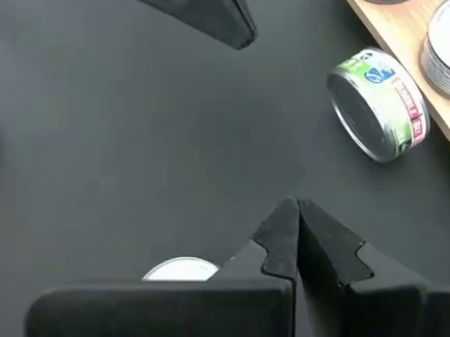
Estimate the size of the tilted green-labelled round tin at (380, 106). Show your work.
Physical span: about 7.9 cm
Edges: (349, 58), (408, 149)
Span in the image = sqrt((408 - 349)^2 + (149 - 58)^2) = 108 px
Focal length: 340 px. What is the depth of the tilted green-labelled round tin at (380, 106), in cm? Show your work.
Depth = focal length * physical span / span in the image = 340 * 7.9 / 108 = 24.9 cm
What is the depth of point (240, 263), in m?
0.06
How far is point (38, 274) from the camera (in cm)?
29.6
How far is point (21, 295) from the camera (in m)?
0.29
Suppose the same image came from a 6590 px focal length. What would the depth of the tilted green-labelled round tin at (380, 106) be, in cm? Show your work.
Depth = focal length * physical span / span in the image = 6590 * 7.9 / 108 = 482.0 cm
